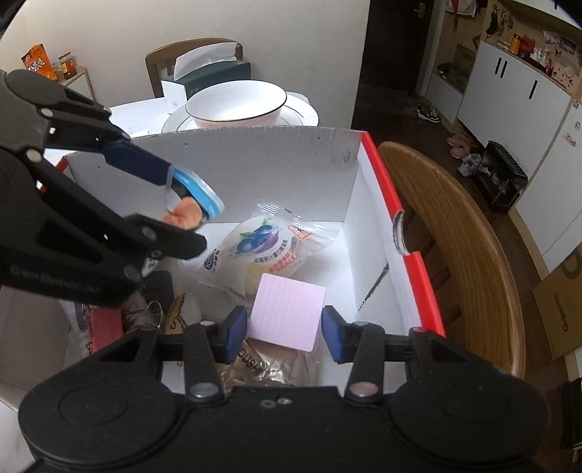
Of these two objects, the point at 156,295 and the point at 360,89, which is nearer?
the point at 156,295

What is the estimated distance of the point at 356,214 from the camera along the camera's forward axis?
22.7 cm

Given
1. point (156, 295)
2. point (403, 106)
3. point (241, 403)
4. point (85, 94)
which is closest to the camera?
point (241, 403)

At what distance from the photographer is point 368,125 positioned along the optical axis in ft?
6.180

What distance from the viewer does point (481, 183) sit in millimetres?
1486

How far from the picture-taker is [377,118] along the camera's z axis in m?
1.961

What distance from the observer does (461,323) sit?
0.265 metres

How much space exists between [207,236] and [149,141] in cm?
11.0

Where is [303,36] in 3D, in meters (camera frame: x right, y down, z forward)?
(0.074, -0.871, 0.861)

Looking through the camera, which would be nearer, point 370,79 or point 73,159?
point 73,159

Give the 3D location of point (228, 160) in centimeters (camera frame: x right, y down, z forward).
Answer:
(-4.6, -7.3, 21.3)

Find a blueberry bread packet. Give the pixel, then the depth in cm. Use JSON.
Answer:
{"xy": [258, 251], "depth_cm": 19.4}

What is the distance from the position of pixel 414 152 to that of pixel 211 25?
1026 mm

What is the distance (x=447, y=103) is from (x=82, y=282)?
2.792 metres

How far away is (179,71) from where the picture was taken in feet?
1.157

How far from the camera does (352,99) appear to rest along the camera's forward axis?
3.643 feet

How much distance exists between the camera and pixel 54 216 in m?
0.065

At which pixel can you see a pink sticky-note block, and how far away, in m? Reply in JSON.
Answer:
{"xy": [287, 313], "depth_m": 0.149}

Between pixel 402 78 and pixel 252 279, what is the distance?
9.946 feet
